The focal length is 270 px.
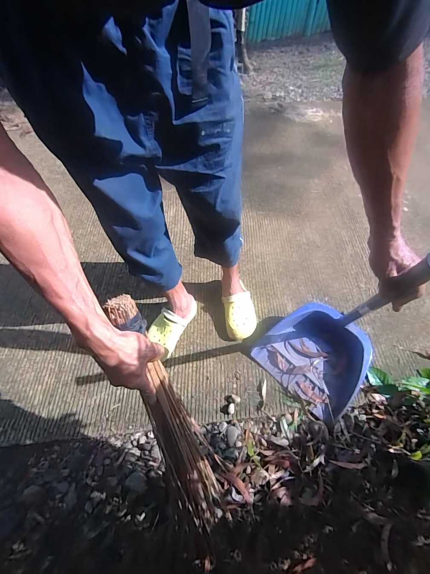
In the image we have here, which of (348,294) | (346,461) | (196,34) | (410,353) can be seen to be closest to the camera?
(196,34)

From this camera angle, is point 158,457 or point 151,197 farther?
point 158,457

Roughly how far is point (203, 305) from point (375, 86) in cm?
79.0

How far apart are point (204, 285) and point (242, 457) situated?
574 millimetres

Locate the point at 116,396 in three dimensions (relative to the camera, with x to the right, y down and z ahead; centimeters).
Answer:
(-29.6, 32.8, 82.3)

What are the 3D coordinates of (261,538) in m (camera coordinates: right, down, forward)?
(0.113, 0.614, 0.670)

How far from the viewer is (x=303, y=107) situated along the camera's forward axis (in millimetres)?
2038

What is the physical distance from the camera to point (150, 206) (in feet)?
1.887

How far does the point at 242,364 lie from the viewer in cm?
87.6

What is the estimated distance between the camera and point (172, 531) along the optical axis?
0.633m

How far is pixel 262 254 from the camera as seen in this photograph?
1160mm

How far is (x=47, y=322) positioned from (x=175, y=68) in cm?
87.7

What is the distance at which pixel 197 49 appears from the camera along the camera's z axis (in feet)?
1.293

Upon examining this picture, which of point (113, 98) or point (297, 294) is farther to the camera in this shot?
point (297, 294)

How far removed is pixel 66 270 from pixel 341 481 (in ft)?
2.742

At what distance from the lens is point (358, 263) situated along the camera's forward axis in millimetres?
1160

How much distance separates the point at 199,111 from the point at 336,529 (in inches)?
38.49

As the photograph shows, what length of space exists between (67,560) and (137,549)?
0.554ft

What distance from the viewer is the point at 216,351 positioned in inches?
35.54

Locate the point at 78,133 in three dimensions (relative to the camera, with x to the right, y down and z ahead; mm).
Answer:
(-212, -237, 425)

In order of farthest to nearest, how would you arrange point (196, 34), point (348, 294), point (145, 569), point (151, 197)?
point (348, 294) → point (145, 569) → point (151, 197) → point (196, 34)

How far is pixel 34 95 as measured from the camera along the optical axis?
15.32 inches

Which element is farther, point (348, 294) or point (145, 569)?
point (348, 294)
